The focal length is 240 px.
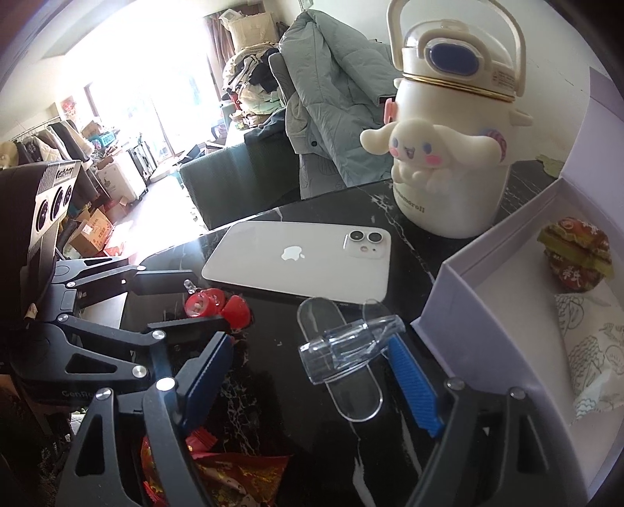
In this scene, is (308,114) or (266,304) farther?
(308,114)

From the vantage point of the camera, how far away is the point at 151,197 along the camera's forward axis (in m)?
2.283

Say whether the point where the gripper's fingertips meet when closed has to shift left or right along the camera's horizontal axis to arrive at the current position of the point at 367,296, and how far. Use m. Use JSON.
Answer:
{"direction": "right", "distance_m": 0.035}

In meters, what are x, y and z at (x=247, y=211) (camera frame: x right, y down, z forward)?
(-0.271, -0.254, 1.000)

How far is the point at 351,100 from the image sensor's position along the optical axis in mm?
578

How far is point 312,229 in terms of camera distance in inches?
7.68

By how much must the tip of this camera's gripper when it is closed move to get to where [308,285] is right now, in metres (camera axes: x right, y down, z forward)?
(-0.002, -0.026, 0.031)

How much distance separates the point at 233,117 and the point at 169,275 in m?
2.186

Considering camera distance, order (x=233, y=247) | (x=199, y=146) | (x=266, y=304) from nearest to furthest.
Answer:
(x=266, y=304) → (x=233, y=247) → (x=199, y=146)

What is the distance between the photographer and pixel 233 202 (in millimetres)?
951

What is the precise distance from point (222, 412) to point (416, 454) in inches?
4.46

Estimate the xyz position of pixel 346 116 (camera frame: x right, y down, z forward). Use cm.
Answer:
(9.7, -40.8, 54.0)

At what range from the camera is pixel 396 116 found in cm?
13.1

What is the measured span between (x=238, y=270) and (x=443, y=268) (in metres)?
0.144

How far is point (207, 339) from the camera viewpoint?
0.407 ft

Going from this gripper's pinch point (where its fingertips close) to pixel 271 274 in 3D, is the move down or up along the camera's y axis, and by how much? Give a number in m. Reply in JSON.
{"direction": "up", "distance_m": 0.033}

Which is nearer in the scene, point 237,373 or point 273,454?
point 273,454

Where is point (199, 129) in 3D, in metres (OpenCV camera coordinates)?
(-1.651, -2.109, 2.868)

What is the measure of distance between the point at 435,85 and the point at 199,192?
963 millimetres

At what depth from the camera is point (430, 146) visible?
0.351ft

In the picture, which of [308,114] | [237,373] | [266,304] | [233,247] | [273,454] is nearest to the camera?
[273,454]

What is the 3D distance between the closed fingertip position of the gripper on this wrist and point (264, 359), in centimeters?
3.6

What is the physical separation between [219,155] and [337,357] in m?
0.930

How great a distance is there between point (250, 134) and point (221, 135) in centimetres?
219.7

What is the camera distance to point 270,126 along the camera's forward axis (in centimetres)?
76.9

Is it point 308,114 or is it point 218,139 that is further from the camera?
point 218,139

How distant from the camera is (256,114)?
5.652ft
